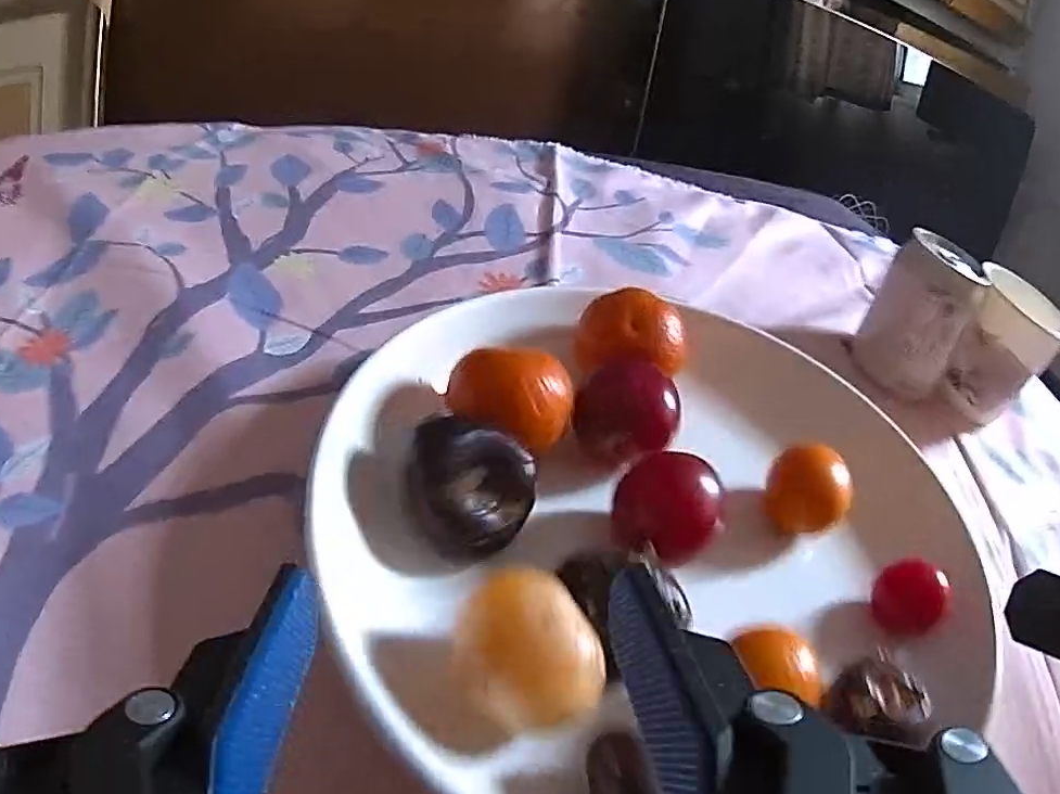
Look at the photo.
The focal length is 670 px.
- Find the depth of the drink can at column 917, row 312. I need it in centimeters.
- Around 30.9 centimeters.
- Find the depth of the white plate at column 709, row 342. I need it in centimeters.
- Around 29.6 centimeters.
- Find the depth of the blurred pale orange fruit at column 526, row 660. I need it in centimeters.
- Around 15.0 centimeters.
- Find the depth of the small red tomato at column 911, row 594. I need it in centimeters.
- Around 19.1 centimeters.
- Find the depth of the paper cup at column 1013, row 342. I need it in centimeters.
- Around 29.0 centimeters.
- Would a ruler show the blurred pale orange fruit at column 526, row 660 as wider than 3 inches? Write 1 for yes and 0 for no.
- 0
